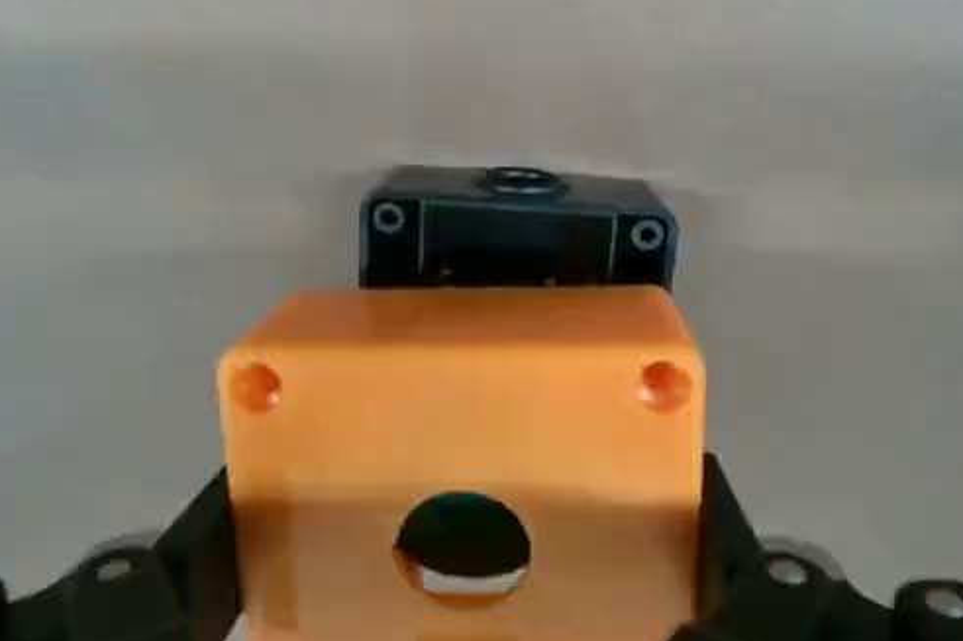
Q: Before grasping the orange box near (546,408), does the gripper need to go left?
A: No
